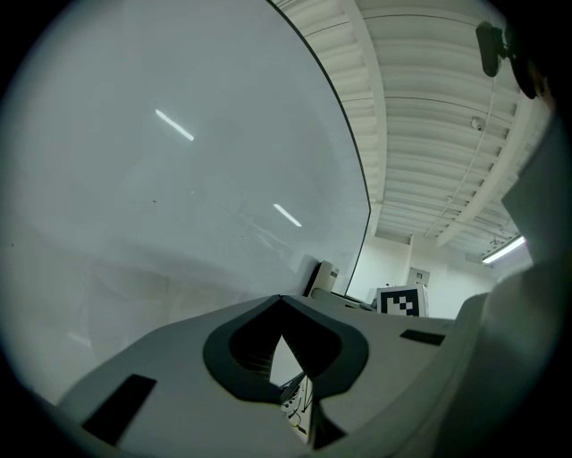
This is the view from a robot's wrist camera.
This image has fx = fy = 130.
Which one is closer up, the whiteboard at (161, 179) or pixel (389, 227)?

The whiteboard at (161, 179)

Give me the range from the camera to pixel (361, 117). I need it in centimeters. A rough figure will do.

116cm

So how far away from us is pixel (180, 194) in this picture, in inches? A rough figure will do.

4in

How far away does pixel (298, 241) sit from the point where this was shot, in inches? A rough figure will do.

10in

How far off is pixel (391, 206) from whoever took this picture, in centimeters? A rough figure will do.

218cm

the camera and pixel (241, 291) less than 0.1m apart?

No

